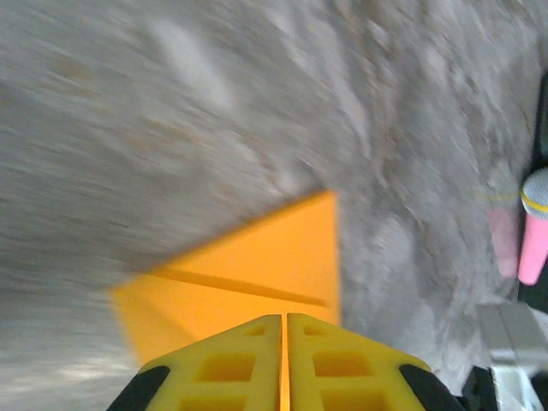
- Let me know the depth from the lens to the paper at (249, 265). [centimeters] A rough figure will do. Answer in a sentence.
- The distance from the camera to the paper at (249, 265) is 13 cm.
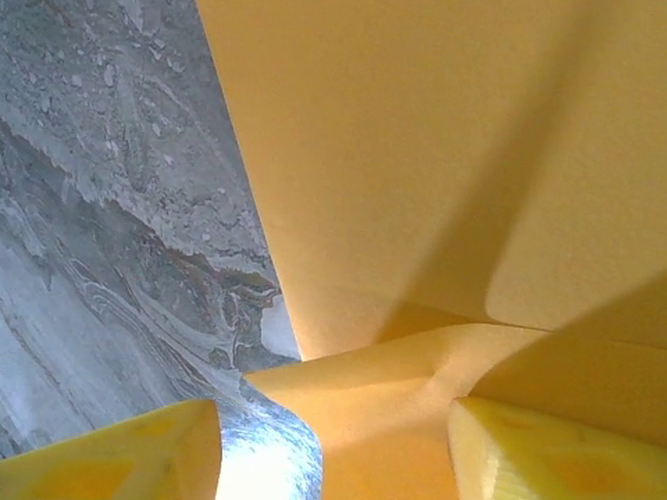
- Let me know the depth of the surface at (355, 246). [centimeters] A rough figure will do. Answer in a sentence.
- The distance from the camera to the surface at (355, 246) is 9 cm.
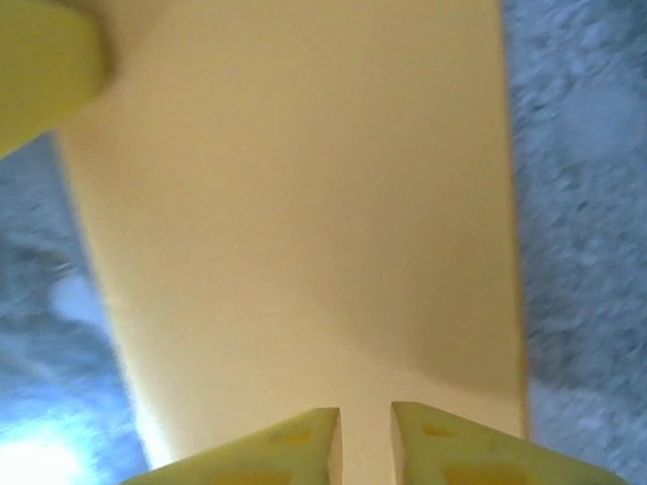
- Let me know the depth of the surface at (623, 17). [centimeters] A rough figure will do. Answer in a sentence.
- The distance from the camera to the surface at (623, 17) is 7 cm.
